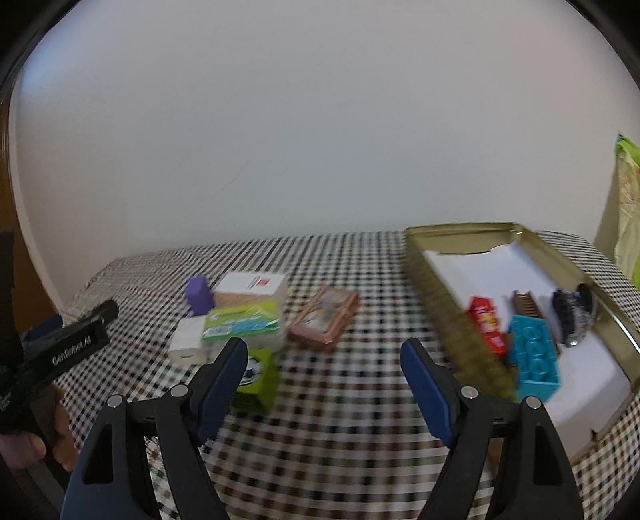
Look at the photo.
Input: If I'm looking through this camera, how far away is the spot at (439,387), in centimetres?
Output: 7.1 cm.
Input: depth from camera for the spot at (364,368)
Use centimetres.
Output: 18.4 cm.
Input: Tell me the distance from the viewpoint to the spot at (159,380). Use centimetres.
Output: 18.0 cm.
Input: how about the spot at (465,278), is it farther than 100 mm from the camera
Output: Yes.
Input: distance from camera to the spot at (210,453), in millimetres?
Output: 126 mm.
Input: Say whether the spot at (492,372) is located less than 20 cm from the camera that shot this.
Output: Yes.
